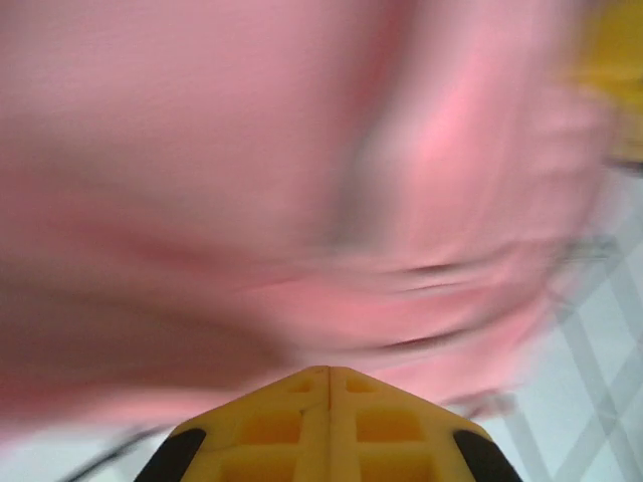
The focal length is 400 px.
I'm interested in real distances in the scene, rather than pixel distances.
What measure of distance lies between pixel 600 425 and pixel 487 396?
0.142 m

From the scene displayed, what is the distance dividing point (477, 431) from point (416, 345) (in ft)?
0.497

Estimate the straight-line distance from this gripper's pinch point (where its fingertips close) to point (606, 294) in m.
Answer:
0.359

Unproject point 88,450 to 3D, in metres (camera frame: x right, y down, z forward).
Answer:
(-0.086, 0.077, 0.146)

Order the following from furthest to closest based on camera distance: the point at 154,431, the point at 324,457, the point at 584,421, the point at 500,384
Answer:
1. the point at 584,421
2. the point at 500,384
3. the point at 154,431
4. the point at 324,457

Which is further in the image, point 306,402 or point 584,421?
point 584,421

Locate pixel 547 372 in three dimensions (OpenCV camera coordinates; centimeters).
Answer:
(16.7, 9.5, 29.0)

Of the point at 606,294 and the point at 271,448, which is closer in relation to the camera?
the point at 271,448

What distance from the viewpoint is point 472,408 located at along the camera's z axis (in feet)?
0.800

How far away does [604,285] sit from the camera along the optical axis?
1.143 feet

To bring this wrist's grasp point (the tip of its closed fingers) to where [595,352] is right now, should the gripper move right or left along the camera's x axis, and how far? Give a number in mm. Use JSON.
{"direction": "right", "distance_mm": 227}

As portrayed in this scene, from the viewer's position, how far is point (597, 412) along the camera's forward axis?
1.033 ft

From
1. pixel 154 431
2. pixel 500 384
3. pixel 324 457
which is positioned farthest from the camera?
pixel 500 384

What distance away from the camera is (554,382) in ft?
0.961

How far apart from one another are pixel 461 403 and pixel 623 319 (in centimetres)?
22.6

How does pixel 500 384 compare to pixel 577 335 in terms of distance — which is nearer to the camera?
pixel 500 384

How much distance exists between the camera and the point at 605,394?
1.064 feet

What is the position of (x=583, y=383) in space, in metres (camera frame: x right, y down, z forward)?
(0.209, 0.111, 0.311)

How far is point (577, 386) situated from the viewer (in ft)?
1.006

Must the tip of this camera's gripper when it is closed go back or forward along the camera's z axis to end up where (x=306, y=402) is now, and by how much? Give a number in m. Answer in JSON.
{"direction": "back", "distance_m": 0.020}

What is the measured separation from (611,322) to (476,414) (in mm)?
192

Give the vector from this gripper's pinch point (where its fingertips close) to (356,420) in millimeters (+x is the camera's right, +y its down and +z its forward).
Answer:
(5, -3, -25)

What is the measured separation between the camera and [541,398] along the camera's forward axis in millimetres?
282

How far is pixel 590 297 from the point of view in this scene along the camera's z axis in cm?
33.4

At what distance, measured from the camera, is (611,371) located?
13.18 inches
